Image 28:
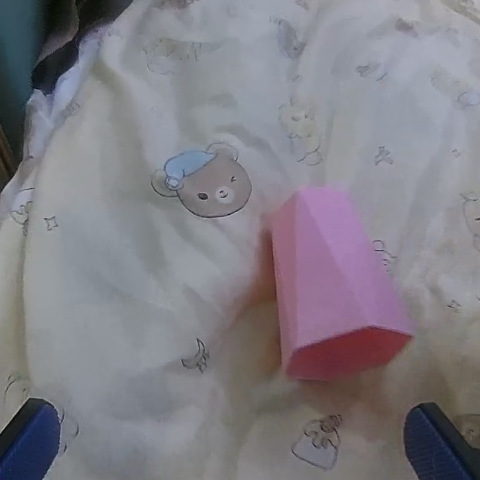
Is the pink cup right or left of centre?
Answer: right
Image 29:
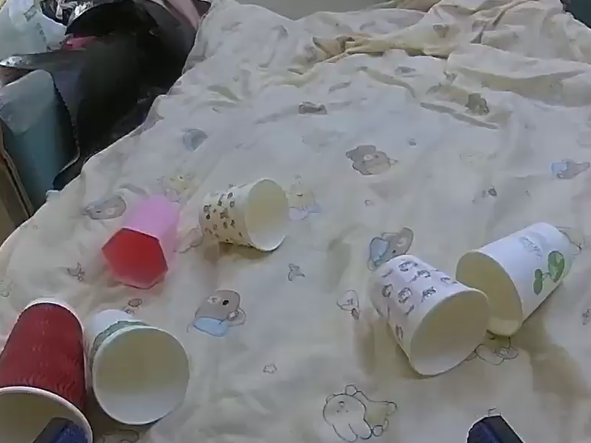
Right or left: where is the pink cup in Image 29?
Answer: left
